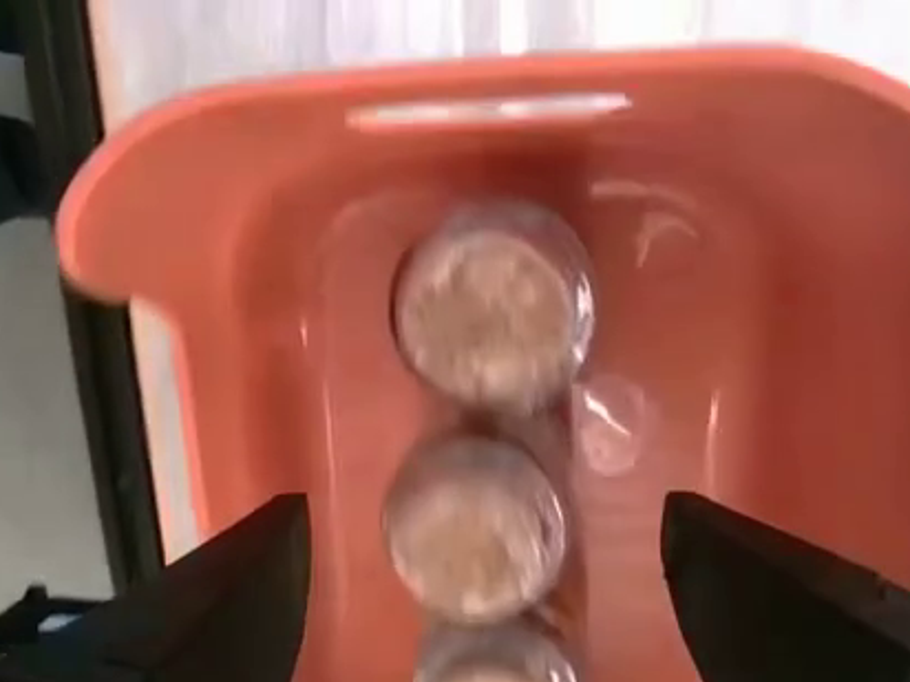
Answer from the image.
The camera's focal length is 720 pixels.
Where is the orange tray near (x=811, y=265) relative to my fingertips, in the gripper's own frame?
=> right by 7.4 centimetres, up by 2.9 centimetres, forward by 6.0 centimetres
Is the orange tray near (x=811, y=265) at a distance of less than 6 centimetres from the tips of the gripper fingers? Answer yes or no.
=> no
